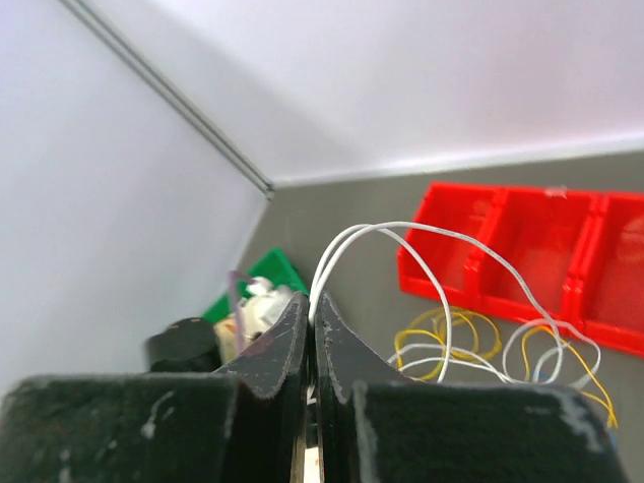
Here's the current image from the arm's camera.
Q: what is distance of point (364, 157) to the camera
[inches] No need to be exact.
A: Approx. 34 in.
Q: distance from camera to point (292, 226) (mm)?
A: Approx. 937 mm.
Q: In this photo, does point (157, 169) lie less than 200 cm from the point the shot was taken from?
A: Yes.
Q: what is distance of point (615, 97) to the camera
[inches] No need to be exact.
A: Approx. 22 in.
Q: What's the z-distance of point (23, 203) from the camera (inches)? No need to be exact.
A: Approx. 28 in.
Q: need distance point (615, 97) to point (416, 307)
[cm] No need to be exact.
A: Approx. 41 cm.
